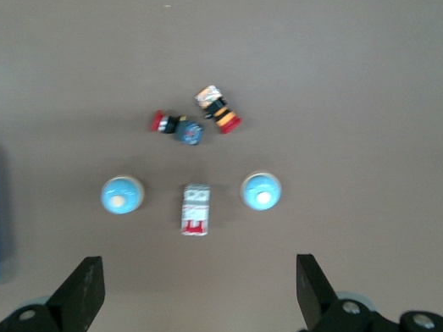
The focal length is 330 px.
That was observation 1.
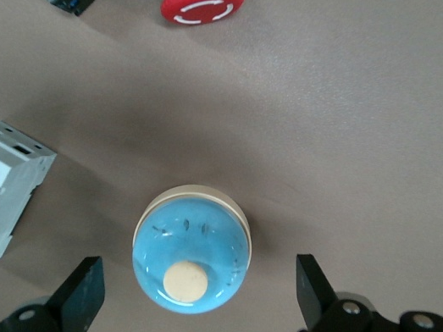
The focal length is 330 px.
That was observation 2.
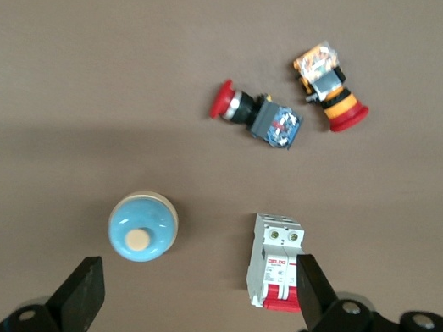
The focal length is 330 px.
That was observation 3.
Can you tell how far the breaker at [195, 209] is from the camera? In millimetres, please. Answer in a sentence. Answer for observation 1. It's roughly 505 millimeters from the lens.
